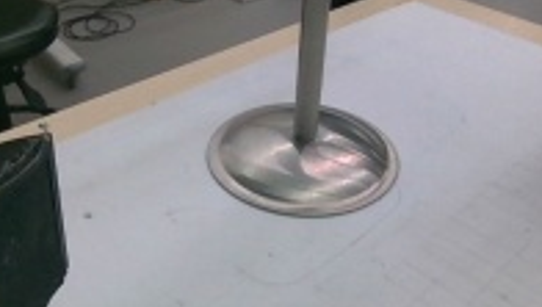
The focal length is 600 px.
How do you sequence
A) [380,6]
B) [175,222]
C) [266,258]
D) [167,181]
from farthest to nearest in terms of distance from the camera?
[380,6]
[167,181]
[175,222]
[266,258]

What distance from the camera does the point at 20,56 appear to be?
1.122 meters

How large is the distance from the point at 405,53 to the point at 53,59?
148.3cm

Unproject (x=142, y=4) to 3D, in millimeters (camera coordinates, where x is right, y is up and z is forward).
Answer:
(-520, 607, 2423)

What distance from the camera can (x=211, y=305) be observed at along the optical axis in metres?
0.352

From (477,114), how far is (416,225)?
0.172 metres

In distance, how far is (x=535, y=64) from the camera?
24.59 inches

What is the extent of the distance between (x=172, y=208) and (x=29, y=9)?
94.3 cm

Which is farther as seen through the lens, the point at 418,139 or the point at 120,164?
the point at 418,139

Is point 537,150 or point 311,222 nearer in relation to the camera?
point 311,222

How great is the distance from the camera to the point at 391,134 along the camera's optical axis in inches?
19.94

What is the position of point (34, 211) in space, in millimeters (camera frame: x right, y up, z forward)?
(-32, -8, 83)

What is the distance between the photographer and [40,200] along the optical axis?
0.276 feet

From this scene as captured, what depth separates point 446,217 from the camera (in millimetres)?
421

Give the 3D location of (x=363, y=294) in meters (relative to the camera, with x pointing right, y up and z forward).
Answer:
(0.056, -0.084, 0.362)

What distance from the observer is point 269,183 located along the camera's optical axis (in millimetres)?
439

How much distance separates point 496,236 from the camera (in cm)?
40.7

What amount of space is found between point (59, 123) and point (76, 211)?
0.119m

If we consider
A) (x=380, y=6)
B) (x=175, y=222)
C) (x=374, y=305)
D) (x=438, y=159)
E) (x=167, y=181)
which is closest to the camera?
(x=374, y=305)

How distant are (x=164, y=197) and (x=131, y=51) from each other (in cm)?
174.7

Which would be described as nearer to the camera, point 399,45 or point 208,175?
point 208,175

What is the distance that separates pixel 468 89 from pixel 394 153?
0.150m

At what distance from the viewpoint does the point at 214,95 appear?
550 mm
